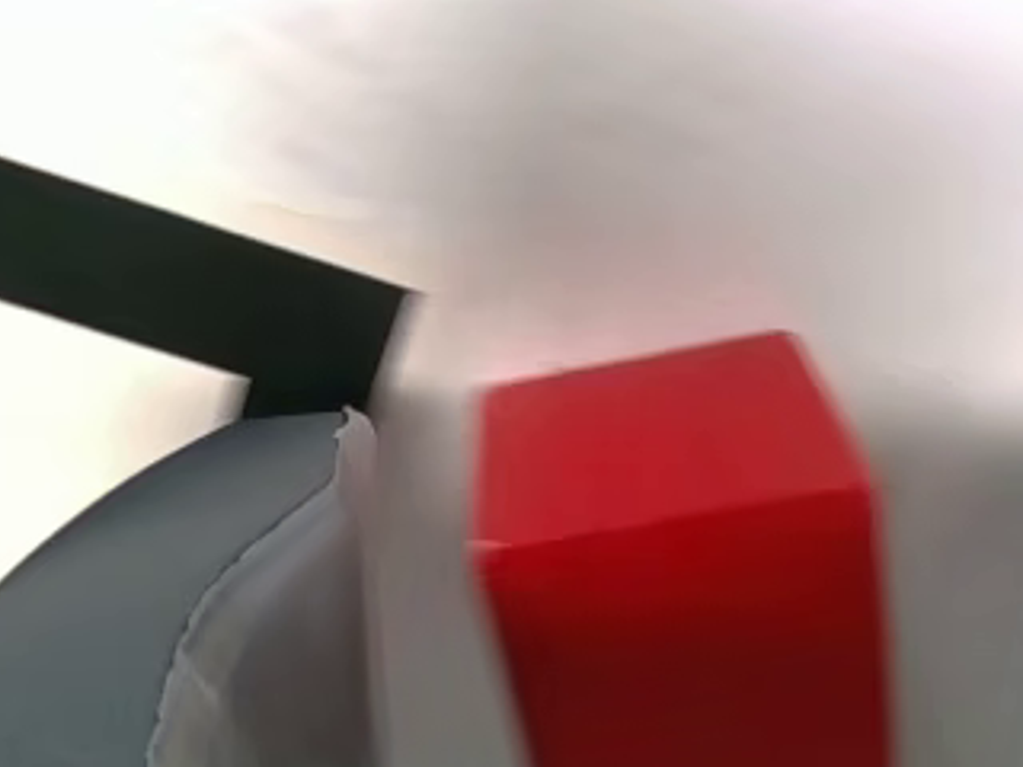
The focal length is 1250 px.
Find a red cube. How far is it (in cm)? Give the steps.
Position in the image: (672, 506)
Edges: (490, 609), (876, 553)
Size in the image = √((876 − 490)² + (609 − 553)²) = 390 px
Real size ≈ 3.7 cm
Depth = focal length × real size ÷ size in the image = 1250 × 3.7 ÷ 390 = 11.9 cm
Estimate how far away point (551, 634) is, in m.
0.127
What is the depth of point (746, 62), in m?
0.137
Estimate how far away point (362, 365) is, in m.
0.160
